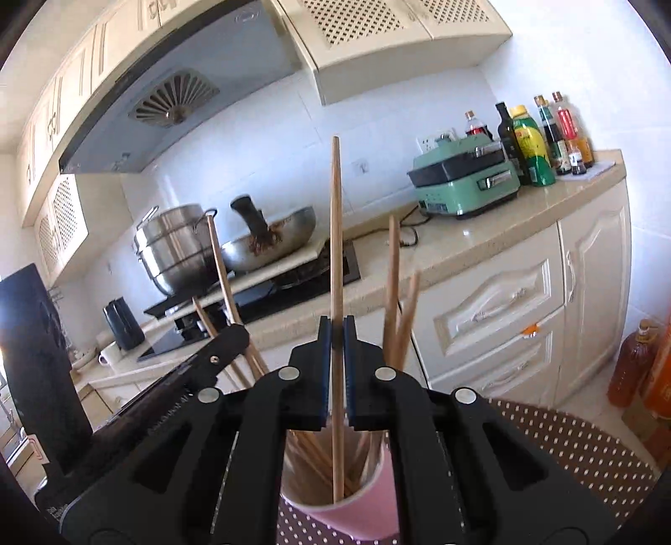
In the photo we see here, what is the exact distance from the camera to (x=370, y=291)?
0.45 metres

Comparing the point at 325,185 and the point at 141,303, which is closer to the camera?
the point at 325,185

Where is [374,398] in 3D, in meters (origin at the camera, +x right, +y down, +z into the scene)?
(0.011, 0.043, 0.071)

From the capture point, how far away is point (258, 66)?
2.337ft

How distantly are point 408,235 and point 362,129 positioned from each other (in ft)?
1.67

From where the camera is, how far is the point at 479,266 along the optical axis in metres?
0.43

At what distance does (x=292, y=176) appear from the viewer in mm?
965

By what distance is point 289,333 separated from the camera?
1.521ft

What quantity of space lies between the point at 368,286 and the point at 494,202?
387 mm

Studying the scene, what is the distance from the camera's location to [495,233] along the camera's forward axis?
1.379ft

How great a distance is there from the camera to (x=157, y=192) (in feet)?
3.26

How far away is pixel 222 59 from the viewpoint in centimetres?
59.3

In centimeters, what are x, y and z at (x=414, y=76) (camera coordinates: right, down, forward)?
(31.4, -74.2, 82.6)

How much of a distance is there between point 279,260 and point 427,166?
0.46 meters

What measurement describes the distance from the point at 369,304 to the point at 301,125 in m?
0.79

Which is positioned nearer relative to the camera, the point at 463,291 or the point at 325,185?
the point at 463,291

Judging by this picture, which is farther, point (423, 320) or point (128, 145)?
point (128, 145)

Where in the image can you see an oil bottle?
(633,361)

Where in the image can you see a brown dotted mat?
[587,445]
